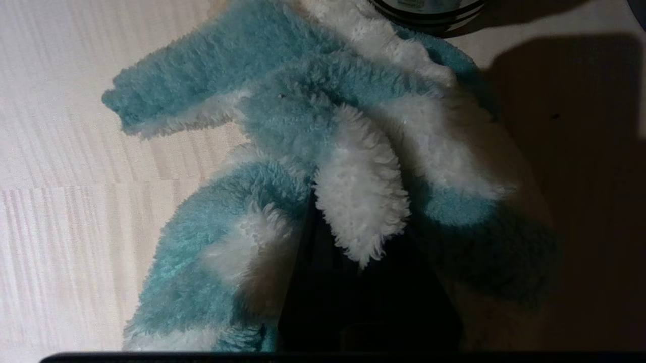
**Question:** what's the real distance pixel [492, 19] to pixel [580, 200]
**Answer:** 9.1 centimeters.

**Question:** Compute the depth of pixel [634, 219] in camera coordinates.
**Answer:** 14.2 centimeters.

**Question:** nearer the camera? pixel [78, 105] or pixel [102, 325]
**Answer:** Pixel [78, 105].

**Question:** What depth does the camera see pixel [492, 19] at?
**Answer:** 13.8 centimeters.

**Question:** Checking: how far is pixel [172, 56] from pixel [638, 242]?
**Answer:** 21.8 centimeters.

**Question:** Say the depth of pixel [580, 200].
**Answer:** 14.6 centimeters.

